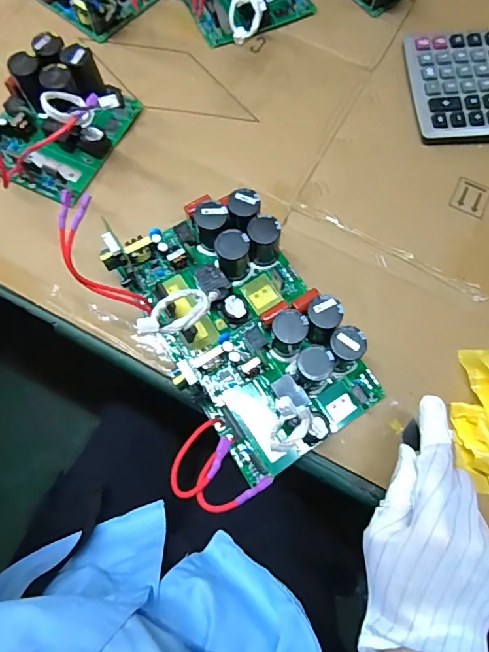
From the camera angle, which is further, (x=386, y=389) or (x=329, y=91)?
(x=329, y=91)

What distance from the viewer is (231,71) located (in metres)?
0.505

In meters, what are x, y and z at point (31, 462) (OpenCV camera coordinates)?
(-0.484, 0.312, 1.093)

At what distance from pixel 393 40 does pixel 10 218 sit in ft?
1.521

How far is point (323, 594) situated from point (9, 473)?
0.854 m

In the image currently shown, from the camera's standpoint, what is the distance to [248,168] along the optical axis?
460 millimetres

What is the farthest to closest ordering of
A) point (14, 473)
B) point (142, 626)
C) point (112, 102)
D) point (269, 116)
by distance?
1. point (14, 473)
2. point (269, 116)
3. point (112, 102)
4. point (142, 626)

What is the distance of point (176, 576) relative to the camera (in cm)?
41.5

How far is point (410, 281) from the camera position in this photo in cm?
42.0

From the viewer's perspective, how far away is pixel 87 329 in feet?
1.378

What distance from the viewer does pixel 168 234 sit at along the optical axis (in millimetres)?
431

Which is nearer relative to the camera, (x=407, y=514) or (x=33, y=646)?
(x=33, y=646)

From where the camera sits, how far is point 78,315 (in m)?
0.424

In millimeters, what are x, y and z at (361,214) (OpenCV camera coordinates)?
(120, -113, 441)

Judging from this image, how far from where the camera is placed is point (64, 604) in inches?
11.01

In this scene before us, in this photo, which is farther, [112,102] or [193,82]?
[193,82]

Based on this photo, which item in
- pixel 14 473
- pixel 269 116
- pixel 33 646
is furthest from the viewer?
pixel 14 473

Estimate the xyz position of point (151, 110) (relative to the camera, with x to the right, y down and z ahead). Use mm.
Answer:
(-97, -232, 489)

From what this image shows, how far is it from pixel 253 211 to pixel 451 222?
8.05 inches

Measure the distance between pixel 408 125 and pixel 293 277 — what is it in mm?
219

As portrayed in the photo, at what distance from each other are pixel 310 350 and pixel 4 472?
993mm

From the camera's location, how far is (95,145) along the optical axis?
46.0cm

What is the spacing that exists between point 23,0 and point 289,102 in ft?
1.077
